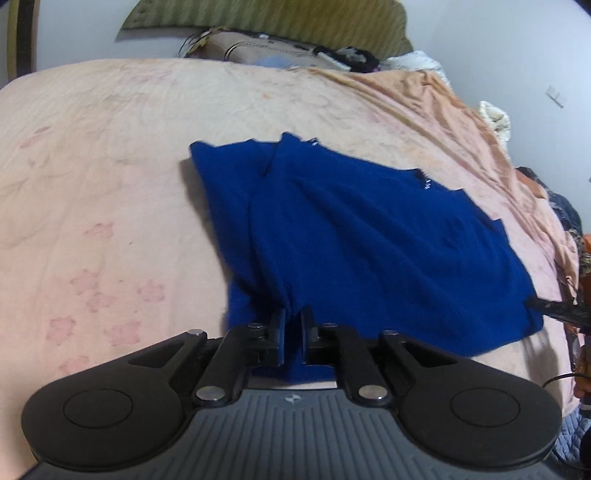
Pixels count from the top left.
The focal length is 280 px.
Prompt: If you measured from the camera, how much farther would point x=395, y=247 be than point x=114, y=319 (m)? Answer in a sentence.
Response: Taking point x=114, y=319 as the reference, point x=395, y=247 is farther away by 0.087 meters.

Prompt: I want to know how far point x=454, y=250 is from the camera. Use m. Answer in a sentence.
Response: Measured from the camera, point x=454, y=250 is 0.270 meters away.

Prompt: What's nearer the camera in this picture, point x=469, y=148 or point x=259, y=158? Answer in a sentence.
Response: Comparing how far point x=469, y=148 and point x=259, y=158 are from the camera, the nearer is point x=259, y=158.

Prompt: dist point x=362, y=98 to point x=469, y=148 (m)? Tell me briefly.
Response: Straight-line distance, point x=362, y=98 to point x=469, y=148: 0.312 meters.

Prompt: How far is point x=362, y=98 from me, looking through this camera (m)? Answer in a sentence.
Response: The camera is separated from point x=362, y=98 by 0.586 meters.

